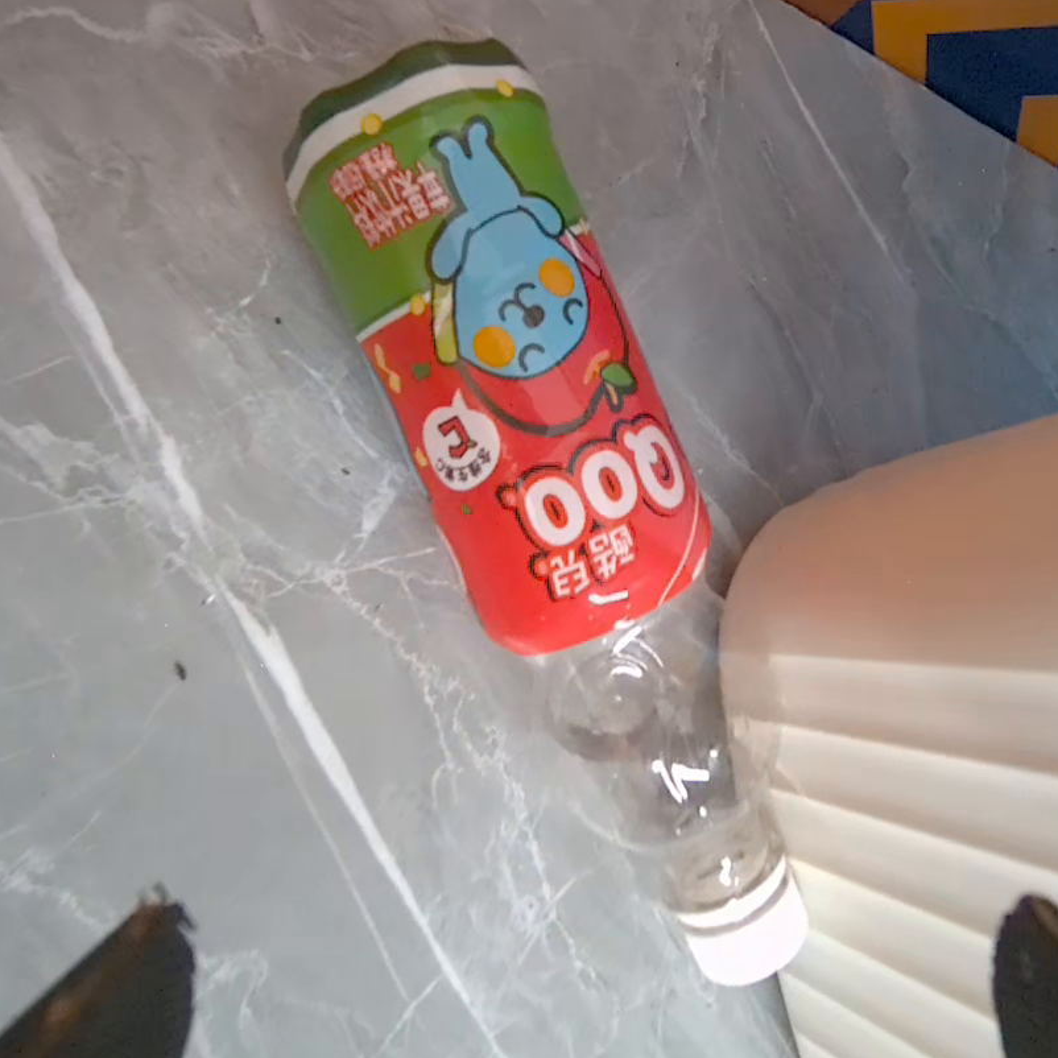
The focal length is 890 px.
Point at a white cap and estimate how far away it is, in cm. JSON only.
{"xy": [748, 937], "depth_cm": 20.7}
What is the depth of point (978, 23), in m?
0.335
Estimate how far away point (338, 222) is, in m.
0.188
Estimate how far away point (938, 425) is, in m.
0.321
